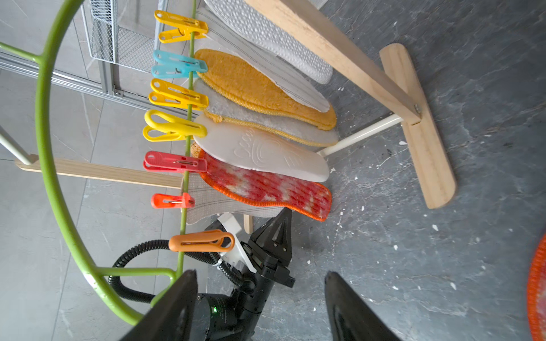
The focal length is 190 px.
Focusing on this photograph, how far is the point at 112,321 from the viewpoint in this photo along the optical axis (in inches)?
24.36

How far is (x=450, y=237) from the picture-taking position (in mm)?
216

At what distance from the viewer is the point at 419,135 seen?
0.794 ft

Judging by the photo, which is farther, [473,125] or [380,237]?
[380,237]

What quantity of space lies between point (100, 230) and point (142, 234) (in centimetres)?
12.8

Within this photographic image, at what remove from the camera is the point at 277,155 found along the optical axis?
24.6 centimetres

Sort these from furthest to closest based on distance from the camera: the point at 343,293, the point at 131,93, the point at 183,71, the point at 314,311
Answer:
the point at 131,93 → the point at 314,311 → the point at 183,71 → the point at 343,293

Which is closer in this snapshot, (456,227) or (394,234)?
(456,227)

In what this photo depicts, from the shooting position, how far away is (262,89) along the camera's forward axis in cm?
25.9

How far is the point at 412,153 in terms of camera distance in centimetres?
24.7

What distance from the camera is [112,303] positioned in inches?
4.73

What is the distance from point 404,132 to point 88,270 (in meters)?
0.346

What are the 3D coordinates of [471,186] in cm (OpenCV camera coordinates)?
(22.8, 1.6, 20.8)

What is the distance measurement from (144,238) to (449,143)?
0.869 meters

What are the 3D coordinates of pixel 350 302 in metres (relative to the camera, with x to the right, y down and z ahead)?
(0.033, 0.046, 0.071)

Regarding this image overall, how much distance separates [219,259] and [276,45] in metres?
0.262

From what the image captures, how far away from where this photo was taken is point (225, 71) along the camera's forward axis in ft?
0.783

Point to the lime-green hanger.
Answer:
(44, 118)
